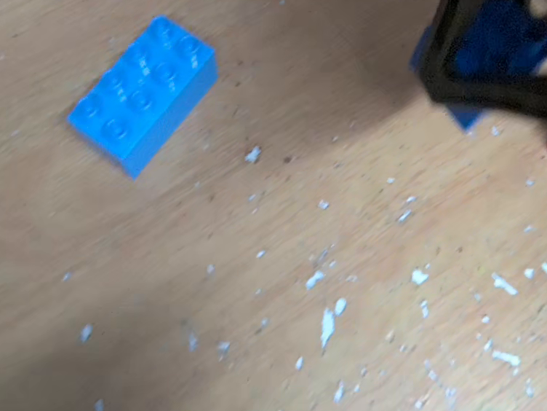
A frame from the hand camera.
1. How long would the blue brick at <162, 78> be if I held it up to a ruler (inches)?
2.4
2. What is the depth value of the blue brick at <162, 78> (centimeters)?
20.9
